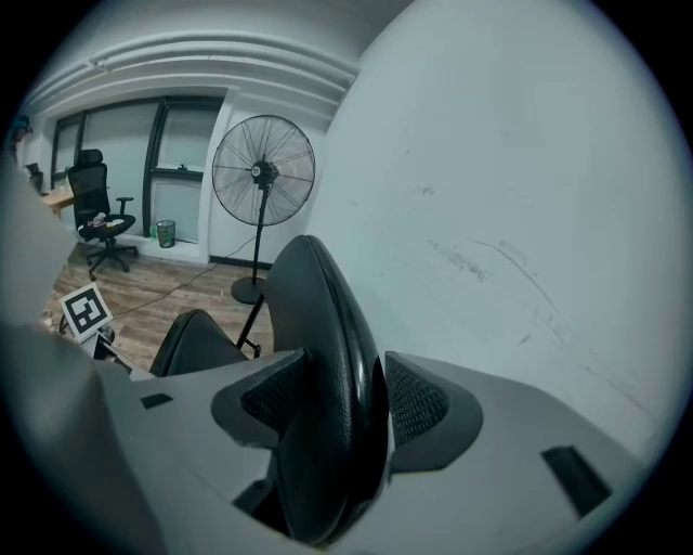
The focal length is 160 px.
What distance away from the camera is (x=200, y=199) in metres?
1.189

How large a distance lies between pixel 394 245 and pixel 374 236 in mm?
79

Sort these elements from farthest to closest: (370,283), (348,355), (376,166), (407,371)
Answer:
(376,166) → (370,283) → (348,355) → (407,371)

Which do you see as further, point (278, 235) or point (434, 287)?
point (278, 235)

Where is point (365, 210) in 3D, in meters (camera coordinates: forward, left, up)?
(0.421, -0.053, 0.171)

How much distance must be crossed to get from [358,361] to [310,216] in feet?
3.858

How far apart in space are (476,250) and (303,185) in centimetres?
114.2

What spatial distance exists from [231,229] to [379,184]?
5.501ft

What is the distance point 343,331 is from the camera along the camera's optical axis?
4.41 inches

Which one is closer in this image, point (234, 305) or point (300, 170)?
point (300, 170)

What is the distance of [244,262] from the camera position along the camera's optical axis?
5.490 ft

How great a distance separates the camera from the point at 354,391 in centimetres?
9.4

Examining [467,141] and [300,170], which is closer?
[467,141]

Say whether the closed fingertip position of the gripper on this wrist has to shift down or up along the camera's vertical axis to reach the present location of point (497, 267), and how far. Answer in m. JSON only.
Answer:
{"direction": "up", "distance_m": 0.061}

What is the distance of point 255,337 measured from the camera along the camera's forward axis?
1.031 meters

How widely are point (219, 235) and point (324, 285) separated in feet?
6.211

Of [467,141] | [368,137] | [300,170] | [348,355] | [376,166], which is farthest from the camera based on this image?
[300,170]

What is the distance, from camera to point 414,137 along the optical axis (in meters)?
0.271

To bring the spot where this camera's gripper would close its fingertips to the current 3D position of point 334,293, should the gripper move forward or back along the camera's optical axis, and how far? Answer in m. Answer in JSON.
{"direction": "forward", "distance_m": 0.020}

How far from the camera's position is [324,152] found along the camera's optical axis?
3.759 feet

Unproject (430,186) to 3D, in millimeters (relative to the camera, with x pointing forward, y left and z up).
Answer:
(235, -140, 145)

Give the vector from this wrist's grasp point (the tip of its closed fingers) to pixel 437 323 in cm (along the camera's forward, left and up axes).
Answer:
(9.2, -13.1, -1.3)

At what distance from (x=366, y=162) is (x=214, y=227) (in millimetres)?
1688

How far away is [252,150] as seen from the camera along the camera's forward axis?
86.9cm

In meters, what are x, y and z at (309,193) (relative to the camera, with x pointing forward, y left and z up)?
(1.058, 0.255, 0.564)

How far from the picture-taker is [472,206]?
170 mm

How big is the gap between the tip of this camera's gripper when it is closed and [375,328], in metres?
0.229
